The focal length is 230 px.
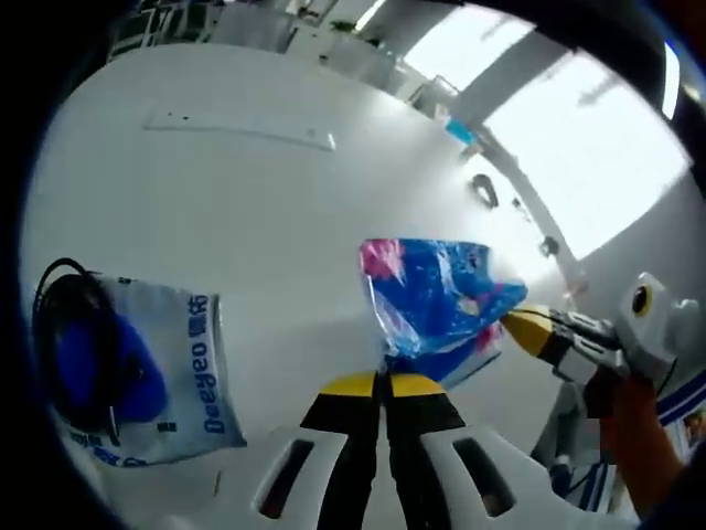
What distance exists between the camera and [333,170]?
0.293 meters

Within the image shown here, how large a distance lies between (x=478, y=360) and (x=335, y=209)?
0.213 m

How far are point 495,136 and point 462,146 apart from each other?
4.965 ft

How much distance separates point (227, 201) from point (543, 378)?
633 millimetres

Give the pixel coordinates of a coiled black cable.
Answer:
(61, 331)

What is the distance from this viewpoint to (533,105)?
5.022 ft

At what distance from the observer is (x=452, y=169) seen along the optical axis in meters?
0.624

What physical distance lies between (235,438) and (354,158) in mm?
373

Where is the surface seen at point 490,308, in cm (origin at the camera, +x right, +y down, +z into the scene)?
(8.1, 2.6, 14.9)

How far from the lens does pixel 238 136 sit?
0.738ft

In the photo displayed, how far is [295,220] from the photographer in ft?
0.721

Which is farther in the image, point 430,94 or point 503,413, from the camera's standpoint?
point 430,94

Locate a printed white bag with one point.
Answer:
(154,375)

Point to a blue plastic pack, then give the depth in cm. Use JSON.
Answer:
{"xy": [434, 296], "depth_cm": 14.1}

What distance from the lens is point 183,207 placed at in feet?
0.499

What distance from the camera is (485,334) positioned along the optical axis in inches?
6.55

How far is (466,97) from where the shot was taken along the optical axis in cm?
210.2

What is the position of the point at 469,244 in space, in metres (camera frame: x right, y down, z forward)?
(0.076, -0.022, 0.177)

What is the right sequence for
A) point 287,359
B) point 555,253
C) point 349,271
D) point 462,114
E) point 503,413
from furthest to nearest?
point 462,114 > point 555,253 > point 503,413 > point 349,271 > point 287,359
